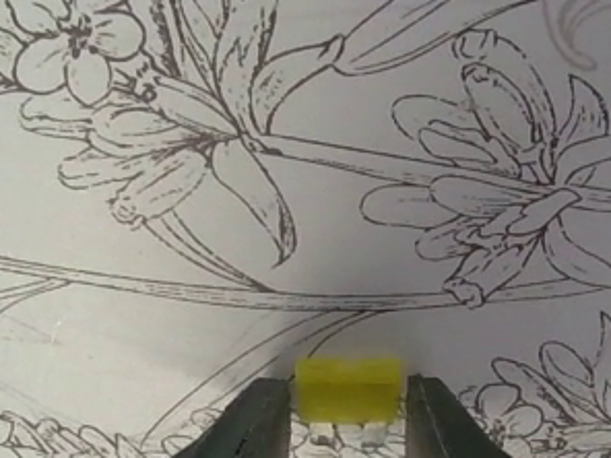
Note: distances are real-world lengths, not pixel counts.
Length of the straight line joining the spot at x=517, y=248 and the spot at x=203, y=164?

0.055 m

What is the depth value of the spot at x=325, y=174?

0.135 m

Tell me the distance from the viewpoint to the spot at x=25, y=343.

0.150 m

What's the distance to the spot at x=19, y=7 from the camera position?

0.129 m

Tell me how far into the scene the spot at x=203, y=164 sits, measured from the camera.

0.136 m

